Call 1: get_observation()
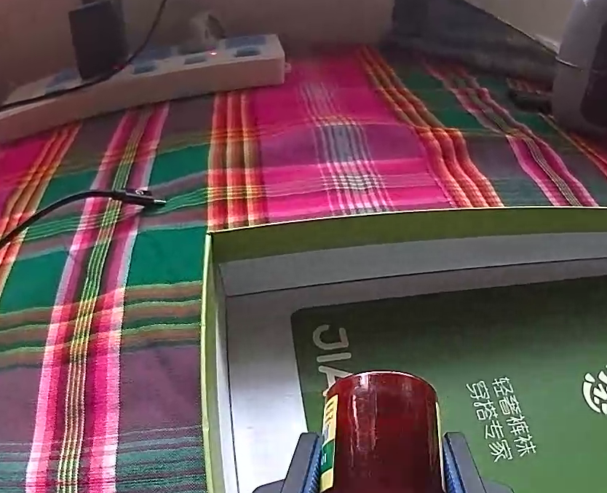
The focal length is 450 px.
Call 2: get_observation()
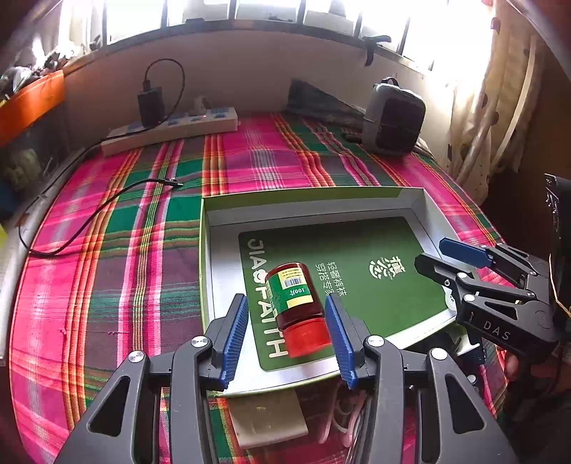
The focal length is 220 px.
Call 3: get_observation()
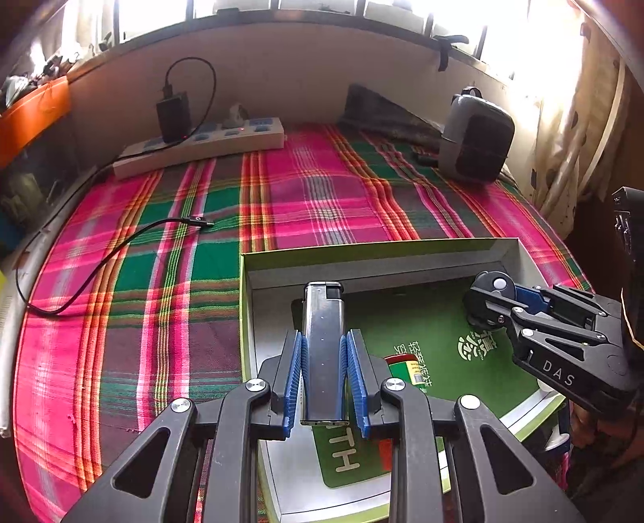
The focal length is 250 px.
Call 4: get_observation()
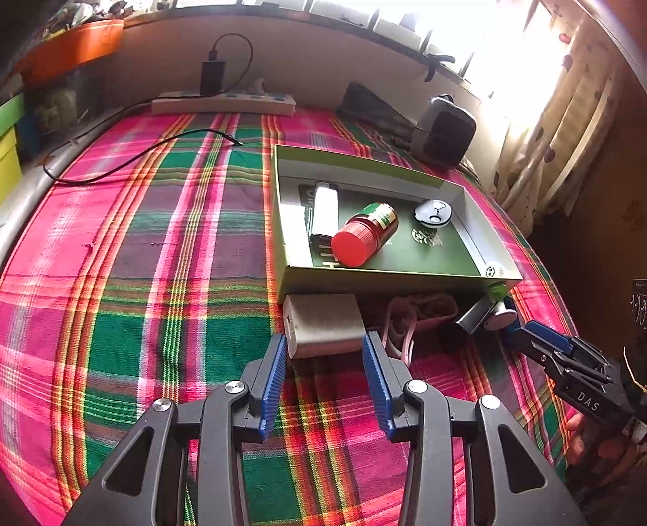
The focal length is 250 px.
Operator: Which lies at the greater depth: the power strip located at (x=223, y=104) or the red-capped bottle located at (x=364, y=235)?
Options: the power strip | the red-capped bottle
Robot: the power strip
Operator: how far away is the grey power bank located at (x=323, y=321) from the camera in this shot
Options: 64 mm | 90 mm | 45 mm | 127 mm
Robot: 127 mm
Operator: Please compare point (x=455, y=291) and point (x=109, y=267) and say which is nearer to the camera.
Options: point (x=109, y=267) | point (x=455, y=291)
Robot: point (x=109, y=267)
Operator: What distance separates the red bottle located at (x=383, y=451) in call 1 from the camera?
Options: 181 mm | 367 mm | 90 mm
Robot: 90 mm
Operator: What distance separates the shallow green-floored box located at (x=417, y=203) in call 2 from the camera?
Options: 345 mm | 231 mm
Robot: 231 mm
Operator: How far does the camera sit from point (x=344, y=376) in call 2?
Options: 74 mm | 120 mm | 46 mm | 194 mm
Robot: 74 mm
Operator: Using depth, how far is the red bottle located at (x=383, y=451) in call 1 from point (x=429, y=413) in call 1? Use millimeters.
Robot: 17 mm.
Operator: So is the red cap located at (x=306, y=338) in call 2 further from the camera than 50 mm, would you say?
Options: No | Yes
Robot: Yes
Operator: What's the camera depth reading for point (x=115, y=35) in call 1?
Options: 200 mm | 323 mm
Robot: 323 mm
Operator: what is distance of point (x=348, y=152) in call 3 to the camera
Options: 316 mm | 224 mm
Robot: 316 mm
